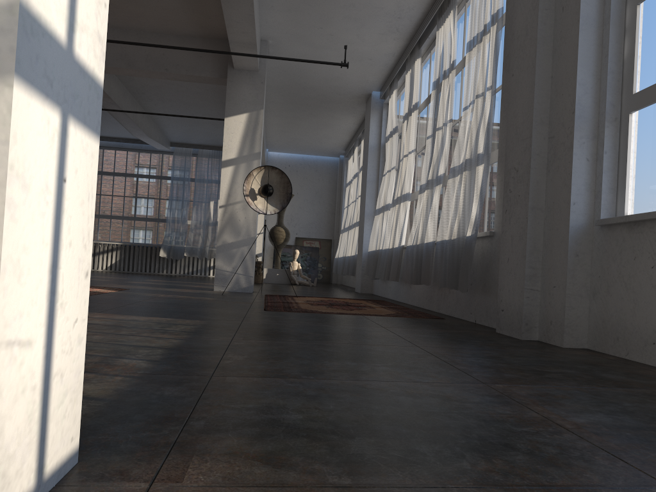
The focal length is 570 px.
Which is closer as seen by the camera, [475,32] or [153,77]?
[475,32]

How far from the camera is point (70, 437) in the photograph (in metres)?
1.14

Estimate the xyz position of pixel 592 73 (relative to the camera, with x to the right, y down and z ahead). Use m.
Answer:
(1.64, -1.26, 3.86)

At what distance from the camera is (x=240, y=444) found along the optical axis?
138 cm

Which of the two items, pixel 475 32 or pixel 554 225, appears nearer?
pixel 554 225

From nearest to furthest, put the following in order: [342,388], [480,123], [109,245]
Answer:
[342,388]
[480,123]
[109,245]

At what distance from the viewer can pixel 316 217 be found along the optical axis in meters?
17.9

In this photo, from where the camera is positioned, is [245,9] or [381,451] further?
[245,9]

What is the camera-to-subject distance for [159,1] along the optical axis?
7.78 metres

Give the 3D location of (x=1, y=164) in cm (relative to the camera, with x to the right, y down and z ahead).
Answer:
(-50, -13, 81)

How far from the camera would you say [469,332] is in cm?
446

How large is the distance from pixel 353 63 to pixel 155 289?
4.97 m

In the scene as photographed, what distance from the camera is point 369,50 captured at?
9095 millimetres

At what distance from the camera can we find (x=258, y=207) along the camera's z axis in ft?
27.5

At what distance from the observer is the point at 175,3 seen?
7808 mm

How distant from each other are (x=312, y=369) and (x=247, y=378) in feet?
1.19

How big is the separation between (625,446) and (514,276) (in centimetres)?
286

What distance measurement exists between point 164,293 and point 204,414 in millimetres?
6168

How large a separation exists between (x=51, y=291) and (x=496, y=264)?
4.43 m

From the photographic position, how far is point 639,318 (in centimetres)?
331

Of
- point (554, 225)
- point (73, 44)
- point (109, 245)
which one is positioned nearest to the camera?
point (73, 44)

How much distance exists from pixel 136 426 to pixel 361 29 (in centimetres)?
783

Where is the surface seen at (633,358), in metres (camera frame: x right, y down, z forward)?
(1.66, 0.59, 3.34)
